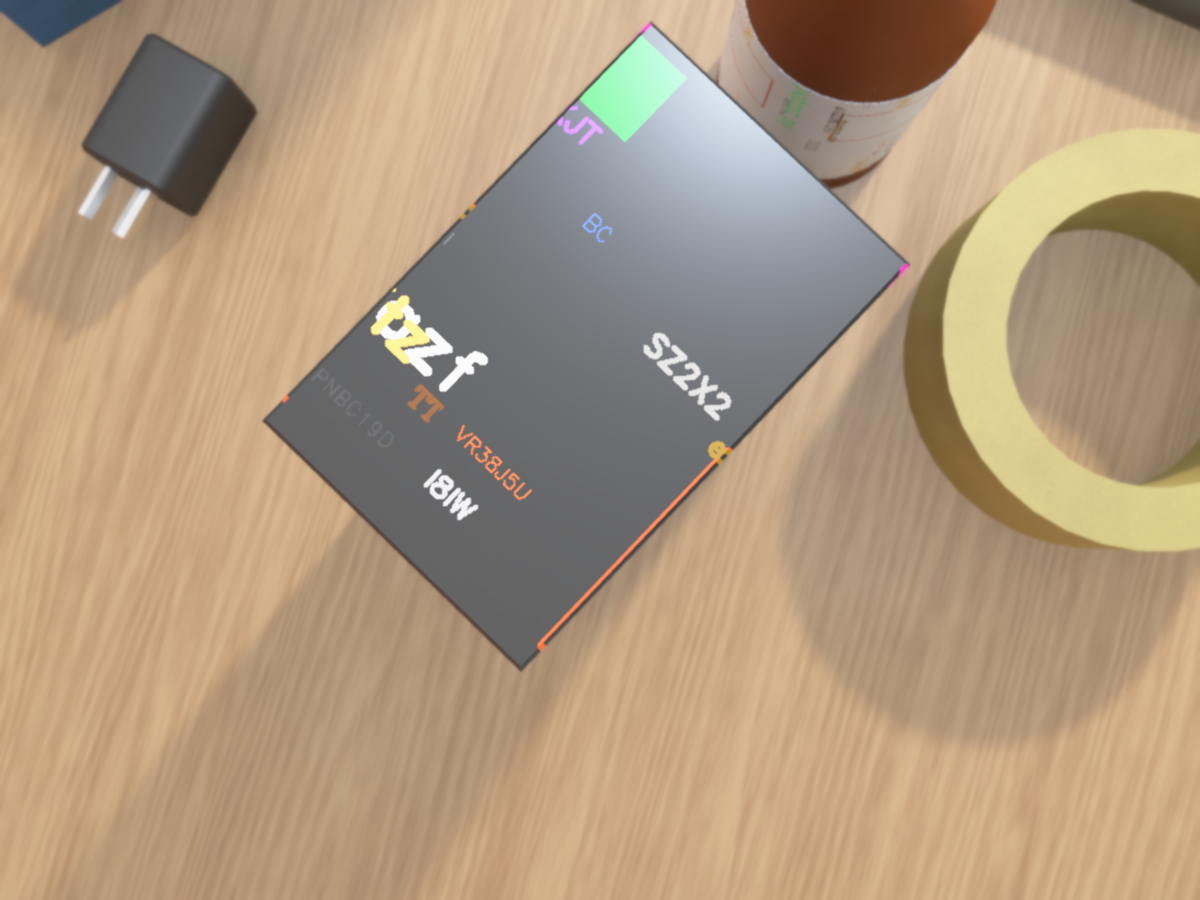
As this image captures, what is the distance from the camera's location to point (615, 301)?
9.64 inches

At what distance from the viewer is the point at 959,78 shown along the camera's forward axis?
41.0 centimetres

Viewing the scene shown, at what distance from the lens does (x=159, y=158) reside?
37.6 cm

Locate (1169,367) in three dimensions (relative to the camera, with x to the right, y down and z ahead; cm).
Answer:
(16.4, -2.4, 40.5)

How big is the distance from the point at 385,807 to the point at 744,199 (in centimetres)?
22.8

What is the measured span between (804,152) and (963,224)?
2.21 inches

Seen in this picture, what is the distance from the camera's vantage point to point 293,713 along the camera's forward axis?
1.317 feet

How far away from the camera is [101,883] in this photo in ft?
1.309

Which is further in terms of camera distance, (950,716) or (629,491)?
(950,716)

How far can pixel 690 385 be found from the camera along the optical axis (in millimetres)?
244

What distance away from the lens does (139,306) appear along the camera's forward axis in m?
0.408

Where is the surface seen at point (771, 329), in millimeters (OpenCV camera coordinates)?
(30, -21, 245)

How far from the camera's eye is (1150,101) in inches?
16.12

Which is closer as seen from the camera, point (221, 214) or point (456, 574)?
point (456, 574)

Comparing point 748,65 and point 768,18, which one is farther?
point 748,65

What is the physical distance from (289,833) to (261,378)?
130mm

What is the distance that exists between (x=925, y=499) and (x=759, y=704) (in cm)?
7.5
